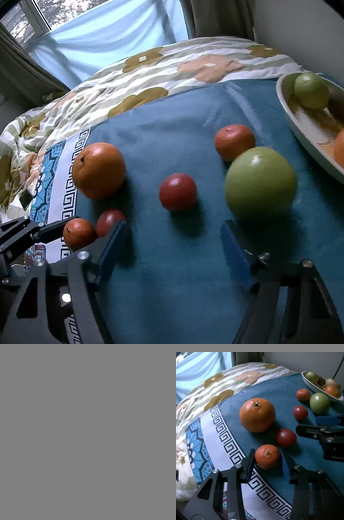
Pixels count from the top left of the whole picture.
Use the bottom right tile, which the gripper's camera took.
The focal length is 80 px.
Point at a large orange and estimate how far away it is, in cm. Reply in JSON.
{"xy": [256, 415], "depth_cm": 10.9}
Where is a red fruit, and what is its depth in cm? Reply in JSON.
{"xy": [286, 437], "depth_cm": 11.7}
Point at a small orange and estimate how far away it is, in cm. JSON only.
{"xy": [267, 457], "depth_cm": 9.7}
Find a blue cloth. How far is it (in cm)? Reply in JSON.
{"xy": [263, 390], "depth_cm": 20.5}
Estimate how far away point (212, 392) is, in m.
0.500
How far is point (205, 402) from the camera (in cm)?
45.5
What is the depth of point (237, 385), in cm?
52.4
